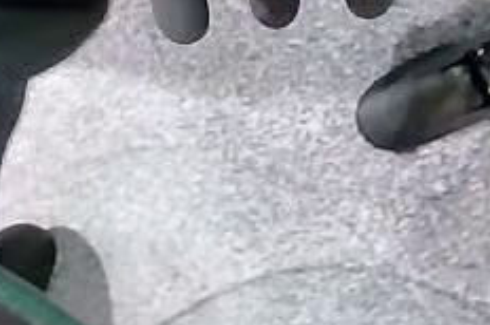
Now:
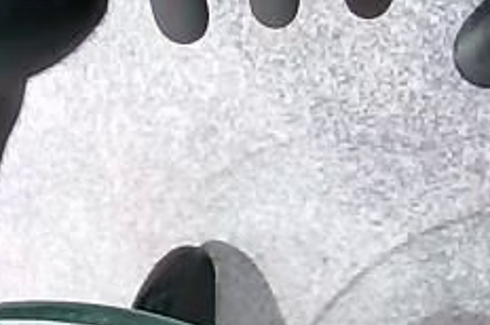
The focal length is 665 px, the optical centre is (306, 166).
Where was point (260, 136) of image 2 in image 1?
[148, 133]
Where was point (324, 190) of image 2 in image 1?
[196, 204]
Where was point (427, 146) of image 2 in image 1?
[309, 188]
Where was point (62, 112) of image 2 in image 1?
out of view
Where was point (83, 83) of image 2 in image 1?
out of view
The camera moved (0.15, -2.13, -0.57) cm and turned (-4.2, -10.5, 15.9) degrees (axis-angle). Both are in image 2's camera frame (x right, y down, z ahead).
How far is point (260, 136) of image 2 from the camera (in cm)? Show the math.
Same point in image 1: (148, 133)
Lens distortion: small
Without the rotation = (148, 133) rotated by (4.2, 10.5, -15.9) degrees = (261, 113)
Parallax in y = 113 - 136 = -23 px
Pixels from centre = 113 - 166 = -53 px
Depth = (focal length · move down - pixels from centre · move ahead) / parallax = (665 · (-2.13) - (-53) · (-0.57)) / (-23) = (-1416.45 - 30.21) / (-23) = -1446.66 / (-23) = 62.9 cm
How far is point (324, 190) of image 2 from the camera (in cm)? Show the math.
Same point in image 1: (196, 204)
Lens distortion: small
Without the rotation = (196, 204) rotated by (4.2, 10.5, -15.9) degrees = (325, 167)
Parallax in y = 167 - 190 = -23 px
Pixels from centre = 167 - 166 = 1 px
Depth = (focal length · move down - pixels from centre · move ahead) / parallax = (665 · (-2.13) - 1 · (-0.57)) / (-23) = (-1416.45 - (-0.57)) / (-23) = -1415.88 / (-23) = 61.6 cm
